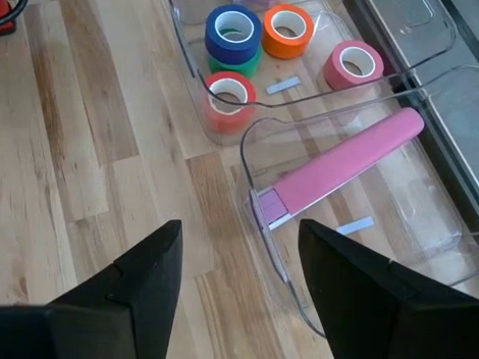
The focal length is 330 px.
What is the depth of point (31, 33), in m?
0.390
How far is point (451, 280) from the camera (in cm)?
34.0
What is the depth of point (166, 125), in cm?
36.9
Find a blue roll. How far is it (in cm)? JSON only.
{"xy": [231, 17], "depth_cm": 36.2}
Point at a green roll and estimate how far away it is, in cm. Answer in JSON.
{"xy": [245, 68], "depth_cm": 37.4}
